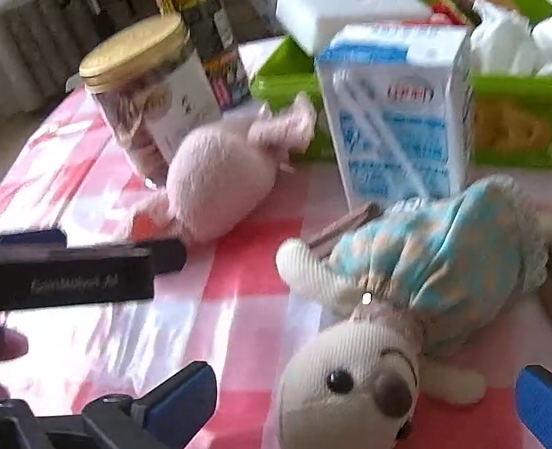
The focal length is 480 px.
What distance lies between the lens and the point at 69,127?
0.526 metres

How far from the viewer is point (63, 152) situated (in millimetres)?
479

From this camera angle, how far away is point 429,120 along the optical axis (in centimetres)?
20.0

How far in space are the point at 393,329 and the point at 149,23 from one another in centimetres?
29.1

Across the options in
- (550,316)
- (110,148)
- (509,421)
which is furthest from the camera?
(110,148)

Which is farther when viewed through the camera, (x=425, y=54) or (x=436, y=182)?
(x=436, y=182)

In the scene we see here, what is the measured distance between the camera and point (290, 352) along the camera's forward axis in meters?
0.224

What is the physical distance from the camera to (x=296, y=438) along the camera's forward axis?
15.3 centimetres

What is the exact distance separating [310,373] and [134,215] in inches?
6.58

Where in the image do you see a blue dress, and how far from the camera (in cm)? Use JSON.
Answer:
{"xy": [414, 286], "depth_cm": 17.0}

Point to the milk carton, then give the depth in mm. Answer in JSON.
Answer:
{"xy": [400, 117], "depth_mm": 207}

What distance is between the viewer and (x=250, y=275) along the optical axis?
26.9 centimetres

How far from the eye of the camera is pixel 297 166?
326 millimetres

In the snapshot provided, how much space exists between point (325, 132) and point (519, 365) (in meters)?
0.182

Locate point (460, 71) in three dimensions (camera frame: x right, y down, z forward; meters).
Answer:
(0.075, -0.065, 0.185)

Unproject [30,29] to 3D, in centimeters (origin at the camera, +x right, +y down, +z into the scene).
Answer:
(-85.2, -65.3, 139.0)

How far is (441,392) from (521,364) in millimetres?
39

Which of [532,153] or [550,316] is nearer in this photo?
[550,316]

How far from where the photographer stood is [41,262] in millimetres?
168
